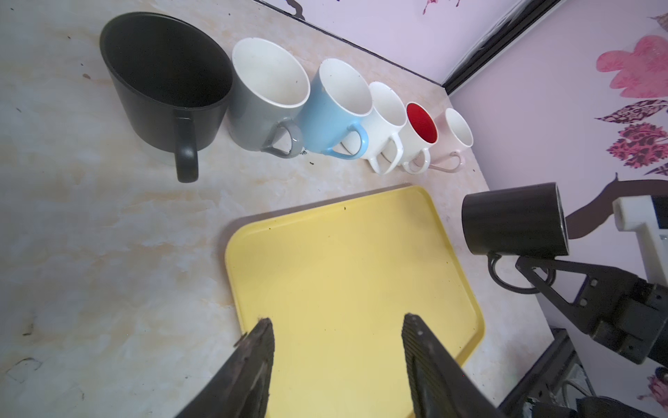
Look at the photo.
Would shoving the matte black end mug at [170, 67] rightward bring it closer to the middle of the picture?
yes
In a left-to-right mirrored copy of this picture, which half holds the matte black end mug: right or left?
right
